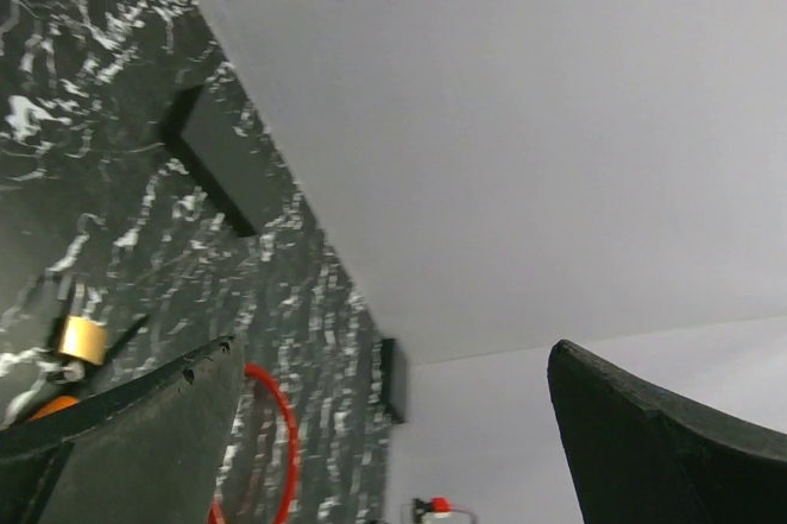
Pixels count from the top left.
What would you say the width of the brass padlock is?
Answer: 0.03 m
